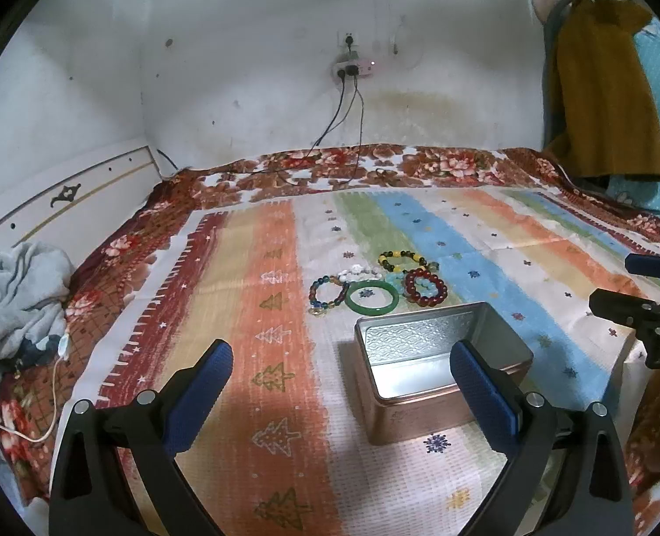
From where this photo was taken, how far away is the wall socket at (352,69)? No need to be exact.
Answer:
~35 inches.
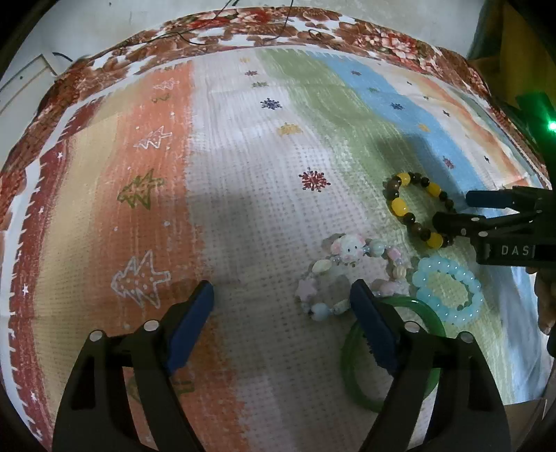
From where this photo was taken, how far away is the striped cloth at (243,173)? No need to be exact.
Answer:
~6 inches.
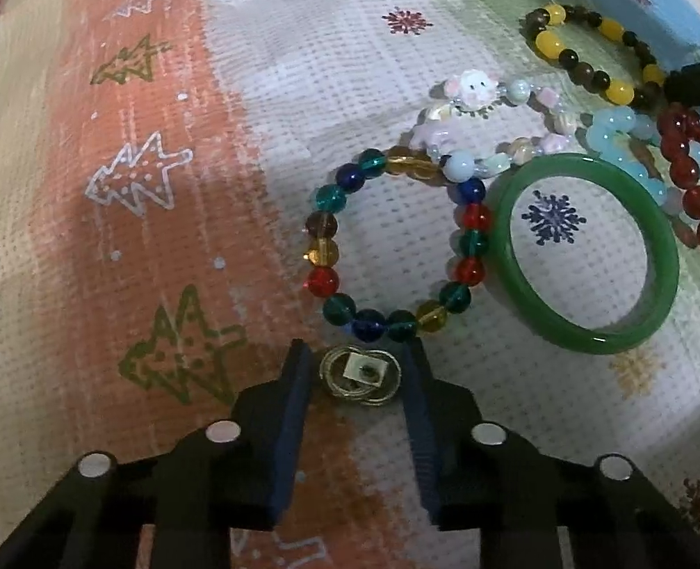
From where this photo was taken, how far away is the spot at (332,252)? No need to be exact.
Answer:
~5 inches.
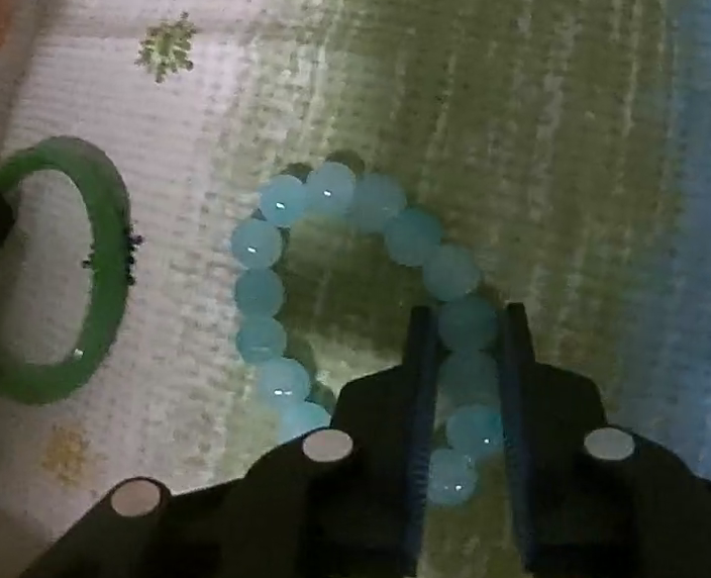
From where this photo was taken, how far away is the spot at (326,417)? No need to be exact.
Answer:
~5 inches.
